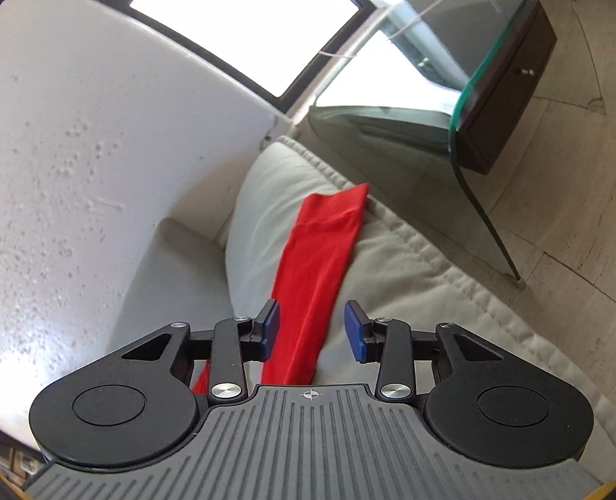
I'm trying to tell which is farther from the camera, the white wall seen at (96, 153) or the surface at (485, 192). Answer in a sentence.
The surface at (485, 192) is the more distant one.
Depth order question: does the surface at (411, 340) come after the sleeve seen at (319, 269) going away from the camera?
No
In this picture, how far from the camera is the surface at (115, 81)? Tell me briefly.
Roughly 447 millimetres.
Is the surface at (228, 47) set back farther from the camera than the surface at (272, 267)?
Yes
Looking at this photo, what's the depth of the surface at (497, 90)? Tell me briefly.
Looks like 329 millimetres.
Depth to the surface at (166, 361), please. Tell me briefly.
66 millimetres, roughly.
